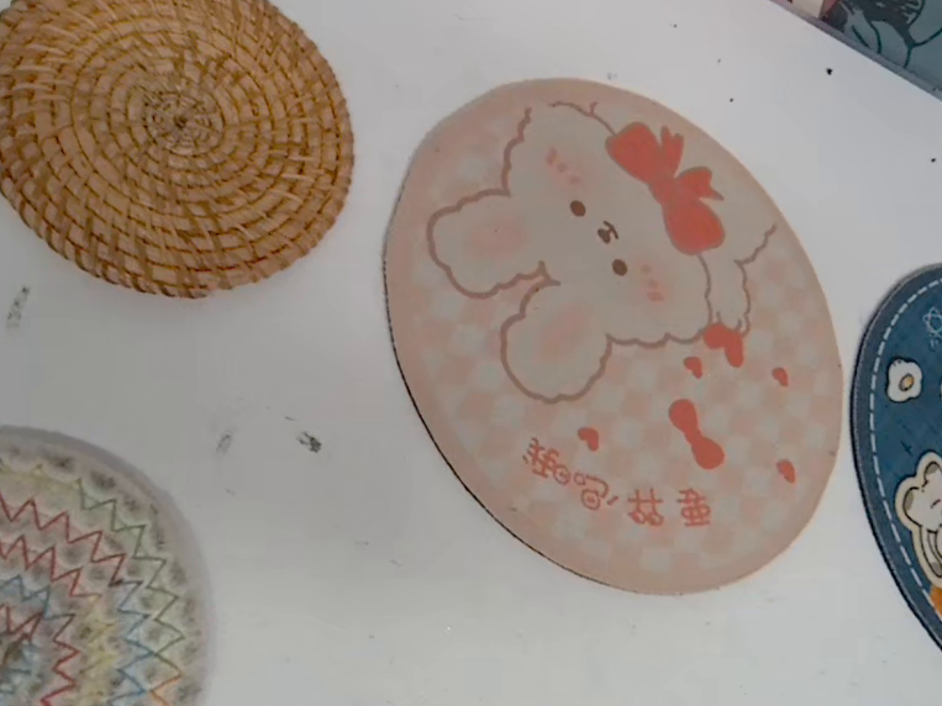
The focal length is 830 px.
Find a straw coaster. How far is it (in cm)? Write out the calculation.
Position in the image: (154, 103)
Endpoints: (15, 0), (307, 250)
Size in pixels = sqrt((307 - 15)^2 + (250 - 0)^2) = 384 px
True size: about 10.7 cm
Distance from the camera = focal length * true size / size in pixels = 830 * 10.7 / 384 = 23.1 cm
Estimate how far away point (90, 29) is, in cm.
24.8
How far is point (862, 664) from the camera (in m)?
0.284
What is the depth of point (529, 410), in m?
0.265
